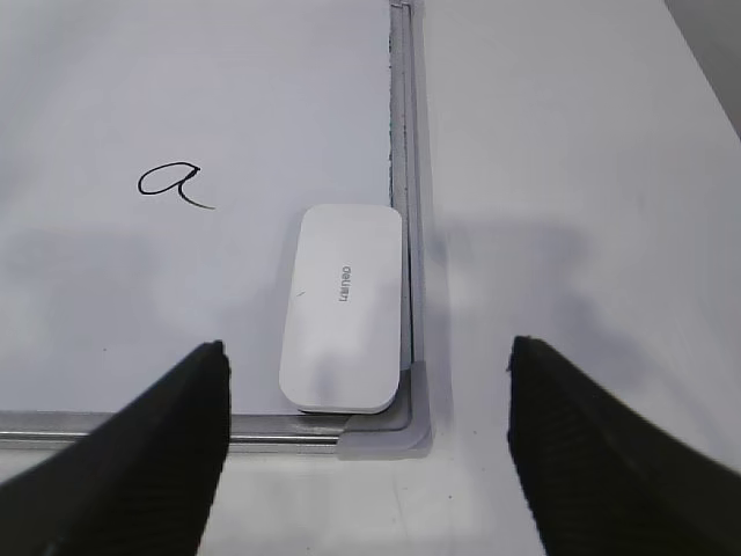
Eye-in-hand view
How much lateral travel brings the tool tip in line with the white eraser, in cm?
1.0 cm to the left

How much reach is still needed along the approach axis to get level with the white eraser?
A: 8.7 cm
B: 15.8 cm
B

